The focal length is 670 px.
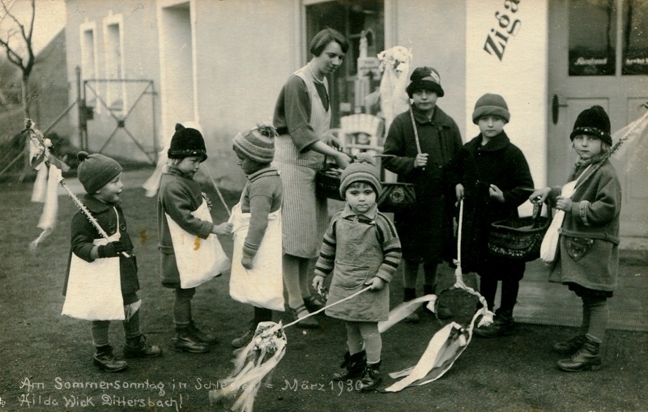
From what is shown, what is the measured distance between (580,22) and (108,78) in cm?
917

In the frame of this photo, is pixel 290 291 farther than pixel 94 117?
No

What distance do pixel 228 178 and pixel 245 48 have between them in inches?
72.3

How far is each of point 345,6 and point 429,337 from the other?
468 centimetres

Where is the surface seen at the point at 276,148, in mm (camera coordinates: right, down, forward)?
(-330, -400, 4656)

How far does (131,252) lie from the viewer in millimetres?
4031

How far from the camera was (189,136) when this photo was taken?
4.11 m

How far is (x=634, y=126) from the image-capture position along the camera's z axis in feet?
13.4

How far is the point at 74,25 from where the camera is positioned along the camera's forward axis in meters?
7.68

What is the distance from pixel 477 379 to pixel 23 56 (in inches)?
234

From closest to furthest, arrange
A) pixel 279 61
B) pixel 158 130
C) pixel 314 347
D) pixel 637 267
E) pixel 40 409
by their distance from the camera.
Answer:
pixel 40 409 < pixel 314 347 < pixel 637 267 < pixel 279 61 < pixel 158 130

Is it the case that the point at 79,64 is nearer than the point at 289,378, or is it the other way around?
the point at 289,378

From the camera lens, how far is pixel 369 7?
7500 mm

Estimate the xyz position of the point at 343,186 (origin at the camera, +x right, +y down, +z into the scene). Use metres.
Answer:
(0.10, -0.11, 3.67)

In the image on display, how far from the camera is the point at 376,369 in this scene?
3.66 m

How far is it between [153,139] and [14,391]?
8843 mm

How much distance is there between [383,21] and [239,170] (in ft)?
9.87

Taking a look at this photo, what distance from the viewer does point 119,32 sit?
9836 mm

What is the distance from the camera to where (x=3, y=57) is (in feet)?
24.0

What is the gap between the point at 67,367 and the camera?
13.1ft

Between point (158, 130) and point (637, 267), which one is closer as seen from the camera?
point (637, 267)

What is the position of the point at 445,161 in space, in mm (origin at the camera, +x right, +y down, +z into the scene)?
(856, -315, 4730)

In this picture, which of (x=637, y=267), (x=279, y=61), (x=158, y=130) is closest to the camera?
(x=637, y=267)
